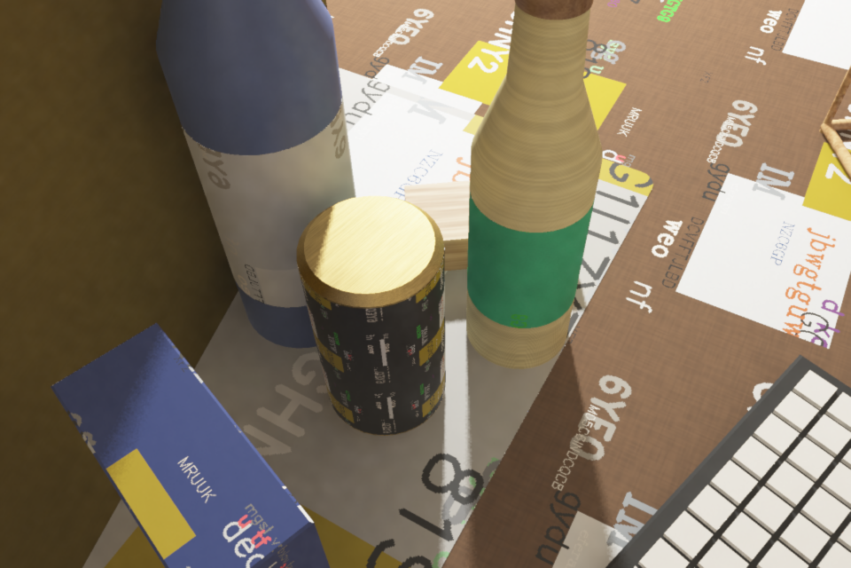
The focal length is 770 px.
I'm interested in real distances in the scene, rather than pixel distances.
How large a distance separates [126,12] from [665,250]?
0.340m

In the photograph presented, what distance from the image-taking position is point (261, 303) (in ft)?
1.406

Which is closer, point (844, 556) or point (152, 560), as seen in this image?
point (844, 556)

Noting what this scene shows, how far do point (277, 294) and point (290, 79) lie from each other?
0.136 metres

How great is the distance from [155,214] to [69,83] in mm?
88

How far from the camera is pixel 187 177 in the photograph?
0.397 metres

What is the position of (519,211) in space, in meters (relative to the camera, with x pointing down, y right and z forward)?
(-0.032, 0.042, 0.344)

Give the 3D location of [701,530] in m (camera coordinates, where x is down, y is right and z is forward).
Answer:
(0.116, 0.130, 0.364)

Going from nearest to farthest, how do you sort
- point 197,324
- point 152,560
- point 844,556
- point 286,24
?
point 286,24, point 844,556, point 152,560, point 197,324

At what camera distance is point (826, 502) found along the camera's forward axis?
37.1 cm

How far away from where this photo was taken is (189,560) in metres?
0.199

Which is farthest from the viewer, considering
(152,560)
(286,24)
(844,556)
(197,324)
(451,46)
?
(451,46)

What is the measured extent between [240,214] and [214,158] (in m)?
0.034

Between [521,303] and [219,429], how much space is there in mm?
205

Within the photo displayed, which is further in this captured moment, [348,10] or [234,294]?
[348,10]

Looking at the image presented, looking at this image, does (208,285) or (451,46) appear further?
(451,46)

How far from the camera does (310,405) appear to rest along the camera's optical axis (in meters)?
0.431

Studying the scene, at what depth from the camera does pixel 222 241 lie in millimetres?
408

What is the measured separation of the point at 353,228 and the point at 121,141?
10.7 cm

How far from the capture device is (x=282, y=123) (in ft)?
1.081

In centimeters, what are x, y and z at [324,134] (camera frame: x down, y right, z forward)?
(-6.7, -4.6, 35.0)

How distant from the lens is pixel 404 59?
631mm

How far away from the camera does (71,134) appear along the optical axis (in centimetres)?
30.6
